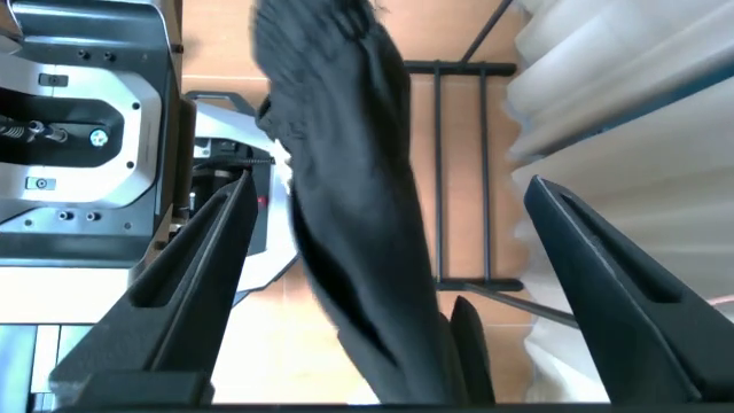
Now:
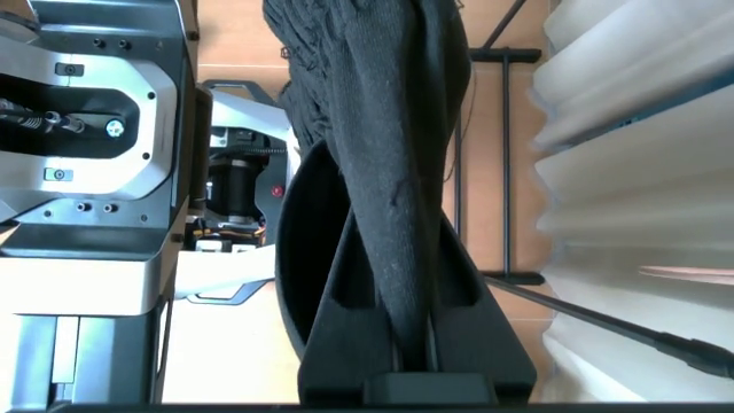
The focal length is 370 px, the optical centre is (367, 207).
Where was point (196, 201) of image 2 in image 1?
[180, 210]
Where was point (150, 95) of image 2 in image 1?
[135, 106]
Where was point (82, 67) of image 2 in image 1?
[66, 77]
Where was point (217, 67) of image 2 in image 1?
[200, 78]
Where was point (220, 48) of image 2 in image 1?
[204, 60]
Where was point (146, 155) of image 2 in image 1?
[130, 164]
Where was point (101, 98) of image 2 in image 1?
[85, 108]
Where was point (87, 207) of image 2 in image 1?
[70, 215]
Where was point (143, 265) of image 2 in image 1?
[127, 272]
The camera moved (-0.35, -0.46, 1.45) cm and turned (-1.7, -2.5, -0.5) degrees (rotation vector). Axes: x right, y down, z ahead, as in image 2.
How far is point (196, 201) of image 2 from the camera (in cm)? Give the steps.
Match in image 1: (180, 210)
Lens distortion: small
Without the rotation = (180, 210) rotated by (1.7, 2.5, 0.5) degrees = (200, 198)
Parallax in x = 200 - 196 = 4 px, too small to triangulate
Depth ≈ 46.0 cm
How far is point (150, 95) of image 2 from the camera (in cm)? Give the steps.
Match in image 1: (135, 106)
Lens distortion: small
Without the rotation = (135, 106) rotated by (1.7, 2.5, 0.5) degrees = (156, 95)
Parallax in x = 156 - 150 = 6 px, too small to triangulate
Depth ≈ 36.3 cm
